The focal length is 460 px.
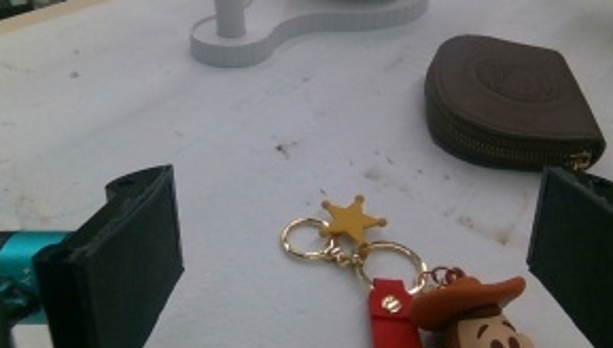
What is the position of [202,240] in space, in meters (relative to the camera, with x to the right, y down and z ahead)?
(-0.045, 0.029, 0.199)

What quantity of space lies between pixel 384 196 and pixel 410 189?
1.4 cm

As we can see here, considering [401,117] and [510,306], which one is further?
[401,117]

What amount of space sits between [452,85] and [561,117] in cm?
5.8

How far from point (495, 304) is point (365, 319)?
0.156 feet

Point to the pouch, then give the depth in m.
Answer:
[510, 96], 0.248 m

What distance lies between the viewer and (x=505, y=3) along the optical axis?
42.8cm

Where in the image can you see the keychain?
[416,323]

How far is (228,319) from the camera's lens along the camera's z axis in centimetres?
17.0

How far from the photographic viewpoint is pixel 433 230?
20.8cm

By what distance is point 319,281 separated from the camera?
185 mm

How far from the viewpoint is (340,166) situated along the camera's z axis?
0.239 meters

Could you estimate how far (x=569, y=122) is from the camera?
0.234 metres

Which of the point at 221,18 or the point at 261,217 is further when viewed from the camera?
the point at 221,18

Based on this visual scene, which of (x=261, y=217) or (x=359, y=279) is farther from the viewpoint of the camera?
(x=261, y=217)

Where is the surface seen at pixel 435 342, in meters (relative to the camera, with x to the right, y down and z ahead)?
(0.046, 0.060, 0.162)

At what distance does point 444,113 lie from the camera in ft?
0.801

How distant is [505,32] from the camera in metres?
0.376

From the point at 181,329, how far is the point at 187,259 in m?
0.032
